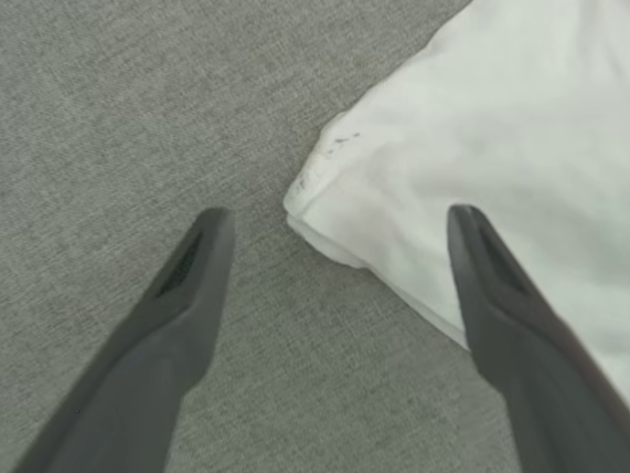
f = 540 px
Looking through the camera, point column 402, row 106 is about 147 mm away.
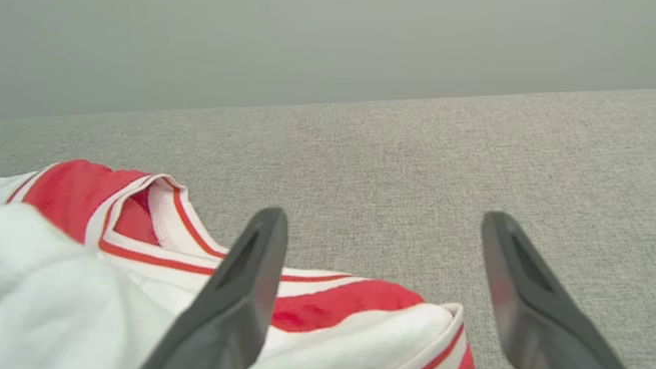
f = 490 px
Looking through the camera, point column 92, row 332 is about 107 mm away.
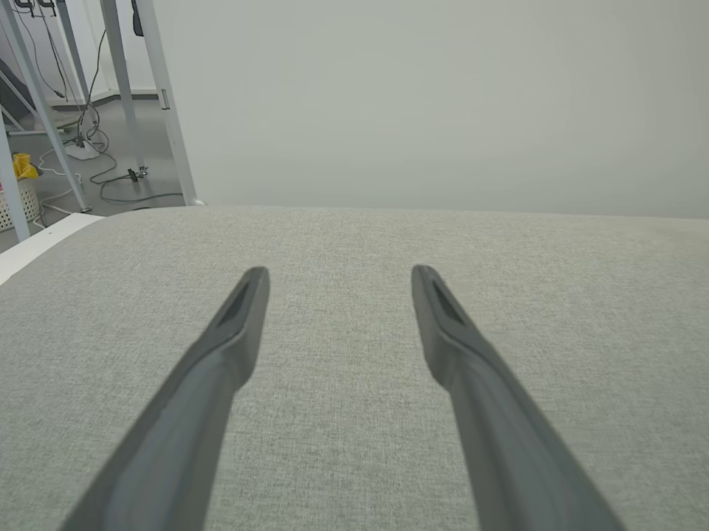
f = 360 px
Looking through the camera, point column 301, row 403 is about 212 mm away.
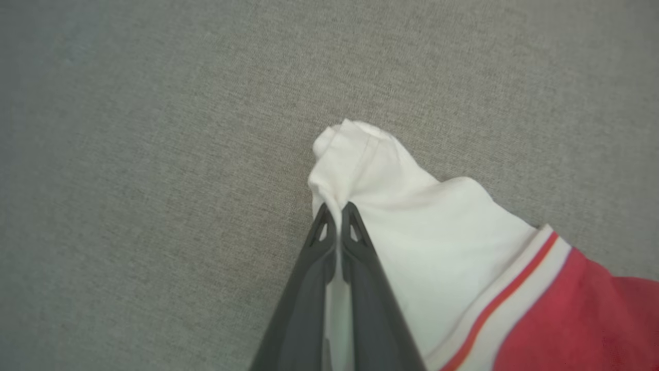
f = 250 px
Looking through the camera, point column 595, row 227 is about 128 mm away.
